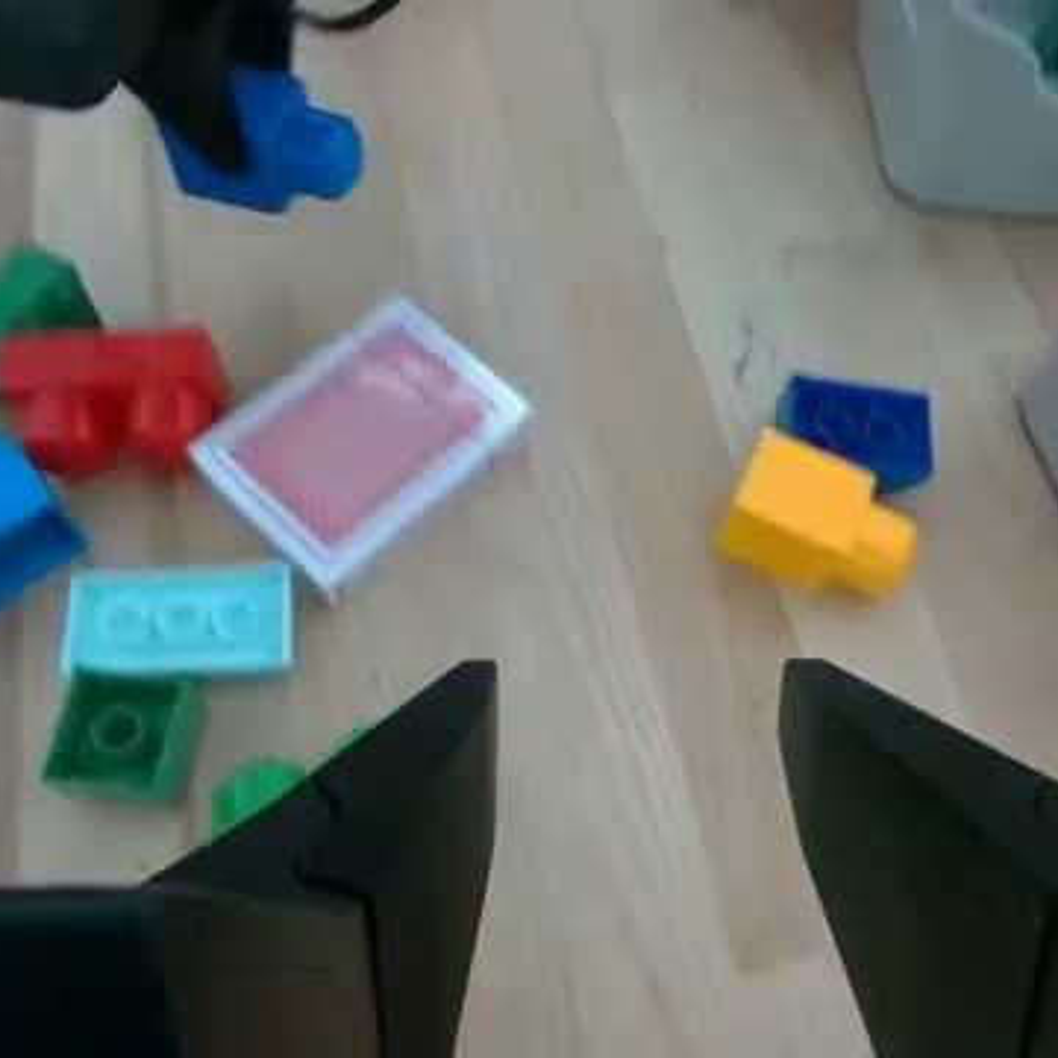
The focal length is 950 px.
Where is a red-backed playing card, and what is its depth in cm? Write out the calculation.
Location: (362, 436)
Opposite edges: (257, 527), (466, 350)
Apparent span = sqrt((466 - 257)**2 + (527 - 350)**2) = 274 px
Physical span ~ 9.1 cm
Distance from the camera = focal length * physical span / apparent span = 950 * 9.1 / 274 = 31.6 cm
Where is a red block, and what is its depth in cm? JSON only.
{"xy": [107, 389], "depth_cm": 29.5}
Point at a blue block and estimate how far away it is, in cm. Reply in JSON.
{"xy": [865, 427], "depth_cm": 31.3}
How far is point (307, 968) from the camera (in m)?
0.048
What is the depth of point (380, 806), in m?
0.069
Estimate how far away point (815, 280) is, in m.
0.369
